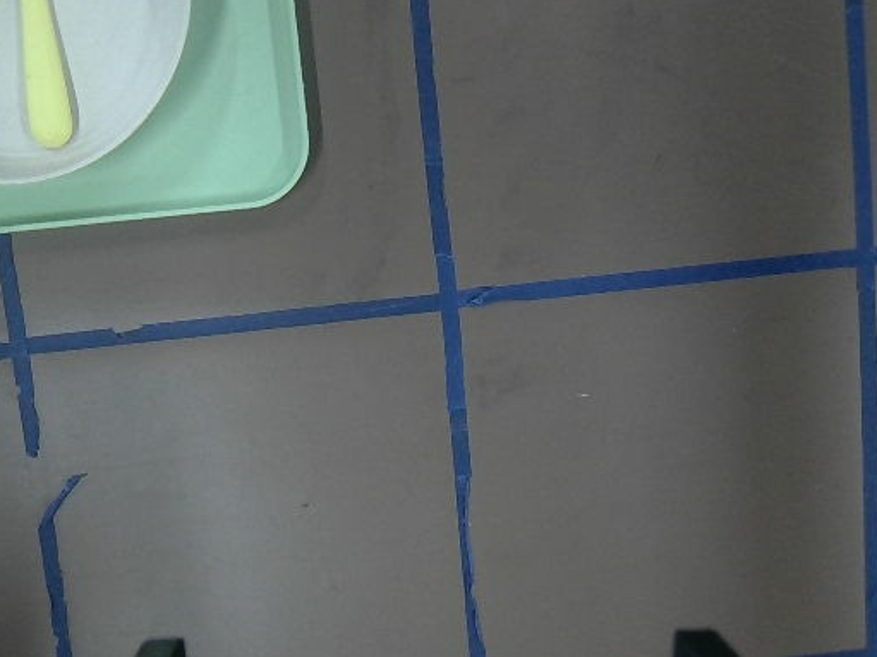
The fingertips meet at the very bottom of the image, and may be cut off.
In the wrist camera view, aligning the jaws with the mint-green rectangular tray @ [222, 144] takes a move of 9 centimeters to the left and 15 centimeters up.
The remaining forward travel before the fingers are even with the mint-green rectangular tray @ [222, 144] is 29 centimeters.
